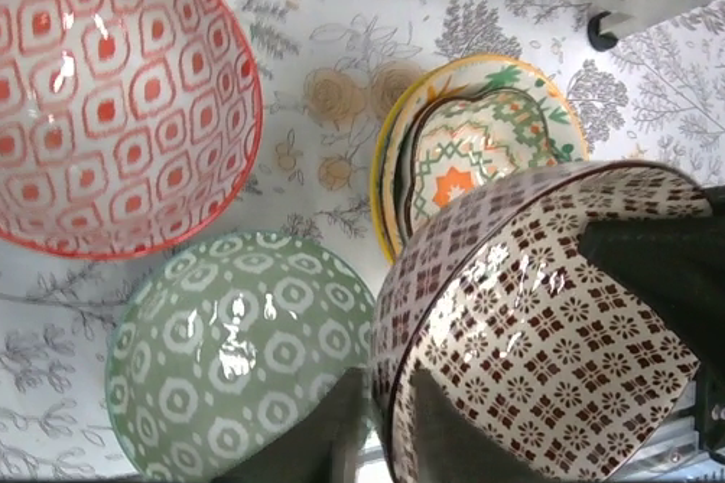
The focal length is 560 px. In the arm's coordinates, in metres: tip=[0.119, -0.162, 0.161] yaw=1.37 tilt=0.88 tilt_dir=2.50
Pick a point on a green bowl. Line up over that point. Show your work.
Green bowl: pixel (233, 340)
Where the gripper would land: (281, 336)
Offset right in the picture ~ -0.019 m
Offset up in the picture ~ -0.001 m
Picture right, in the arm's axes = (cos(yaw), sin(yaw)) = (cos(1.37), sin(1.37)) = (0.199, 0.980)
Picture up, in the arm's axes = (-sin(yaw), cos(yaw)) = (-0.980, 0.199)
Move = offset right * picture right + offset up * picture up = -0.019 * (0.199, 0.980) + (-0.001) * (-0.980, 0.199) = (-0.003, -0.019) m
Goal = tip + move = (0.119, -0.162) + (-0.003, -0.019) = (0.116, -0.181) m
Distance to move = sqrt((-0.003)**2 + (-0.019)**2) = 0.019 m
Lined up before the move (within 0.02 m)? 0.019 < 0.02, so yes
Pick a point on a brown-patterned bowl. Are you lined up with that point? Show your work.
Brown-patterned bowl: pixel (545, 352)
Where the gripper would land: (281, 336)
Offset right in the picture ~ 0.078 m
Offset up in the picture ~ -0.002 m
Picture right, in the arm's axes = (cos(yaw), sin(yaw)) = (cos(1.37), sin(1.37)) = (0.199, 0.980)
Picture up, in the arm's axes = (-sin(yaw), cos(yaw)) = (-0.980, 0.199)
Move = offset right * picture right + offset up * picture up = 0.078 * (0.199, 0.980) + (-0.002) * (-0.980, 0.199) = (0.017, 0.076) m
Goal = tip + move = (0.119, -0.162) + (0.017, 0.076) = (0.136, -0.086) m
Distance to move = sqrt(0.017**2 + 0.076**2) = 0.078 m
Lined up (within 0.02 m)? 0.078 >= 0.02, so no
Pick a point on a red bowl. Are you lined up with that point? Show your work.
Red bowl: pixel (98, 114)
Where the gripper would land: (281, 336)
Offset right in the picture ~ -0.064 m
Offset up in the picture ~ 0.092 m
Picture right, in the arm's axes = (cos(yaw), sin(yaw)) = (cos(1.37), sin(1.37)) = (0.199, 0.980)
Picture up, in the arm's axes = (-sin(yaw), cos(yaw)) = (-0.980, 0.199)
Move = offset right * picture right + offset up * picture up = -0.064 * (0.199, 0.980) + 0.092 * (-0.980, 0.199) = (-0.103, -0.044) m
Goal = tip + move = (0.119, -0.162) + (-0.103, -0.044) = (0.016, -0.206) m
Distance to move = sqrt((-0.103)**2 + (-0.044)**2) = 0.112 m
Lined up (within 0.02 m)? 0.112 >= 0.02, so no
